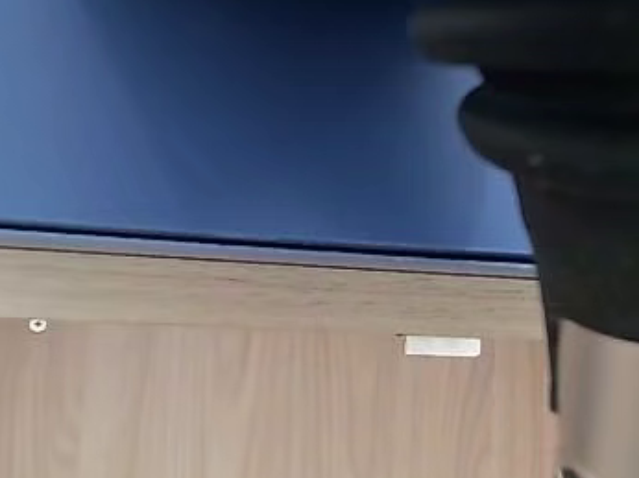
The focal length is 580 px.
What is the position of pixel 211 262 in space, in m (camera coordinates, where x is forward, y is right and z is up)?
(0.125, -0.024, -0.005)

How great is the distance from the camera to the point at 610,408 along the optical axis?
0.078 meters

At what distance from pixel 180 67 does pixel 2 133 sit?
2.5cm

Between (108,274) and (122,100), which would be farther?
(108,274)

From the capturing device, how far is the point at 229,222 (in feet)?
0.266

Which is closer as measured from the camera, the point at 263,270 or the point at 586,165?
the point at 586,165

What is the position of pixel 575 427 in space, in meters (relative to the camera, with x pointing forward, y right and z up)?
(0.084, 0.037, -0.027)

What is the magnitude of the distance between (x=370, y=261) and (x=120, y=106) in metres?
0.049

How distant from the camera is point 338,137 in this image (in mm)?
85

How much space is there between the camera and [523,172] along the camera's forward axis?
2.57 inches

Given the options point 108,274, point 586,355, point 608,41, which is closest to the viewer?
point 608,41

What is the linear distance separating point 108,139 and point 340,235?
0.036 meters

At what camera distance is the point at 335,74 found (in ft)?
0.283

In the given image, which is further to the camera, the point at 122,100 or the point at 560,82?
the point at 122,100

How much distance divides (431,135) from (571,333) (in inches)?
1.49

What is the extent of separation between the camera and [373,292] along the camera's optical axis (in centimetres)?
12.9

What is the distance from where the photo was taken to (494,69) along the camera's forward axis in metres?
0.061

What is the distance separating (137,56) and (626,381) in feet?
0.252

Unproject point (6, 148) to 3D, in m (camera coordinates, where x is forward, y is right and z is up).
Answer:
(0.078, -0.042, 0.012)

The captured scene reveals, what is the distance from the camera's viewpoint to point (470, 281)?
0.426 ft

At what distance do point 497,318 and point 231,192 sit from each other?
0.077 meters

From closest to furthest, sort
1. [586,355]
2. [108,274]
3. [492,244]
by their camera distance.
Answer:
1. [586,355]
2. [492,244]
3. [108,274]

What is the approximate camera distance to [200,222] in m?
0.080
